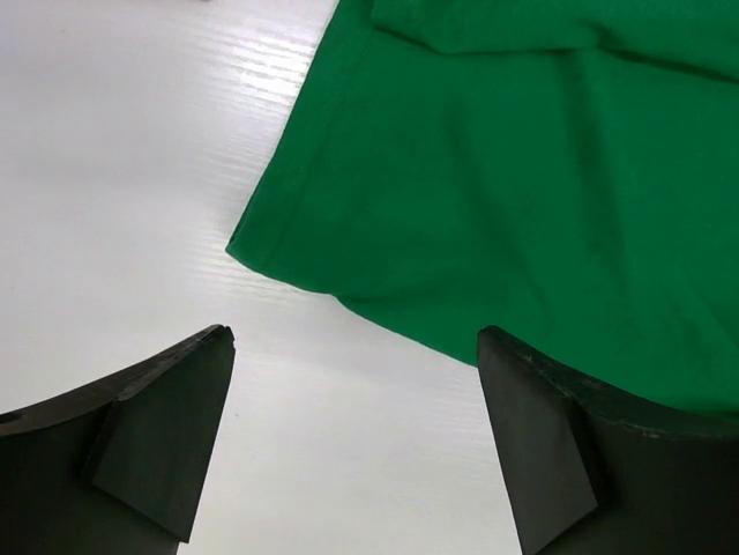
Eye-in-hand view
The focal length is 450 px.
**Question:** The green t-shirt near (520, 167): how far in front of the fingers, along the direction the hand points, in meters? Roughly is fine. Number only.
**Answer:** 0.10

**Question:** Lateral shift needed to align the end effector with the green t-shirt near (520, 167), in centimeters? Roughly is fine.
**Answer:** right by 8

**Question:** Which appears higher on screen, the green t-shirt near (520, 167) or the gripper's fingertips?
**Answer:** the green t-shirt near (520, 167)

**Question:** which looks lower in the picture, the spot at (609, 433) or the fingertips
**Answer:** the spot at (609, 433)

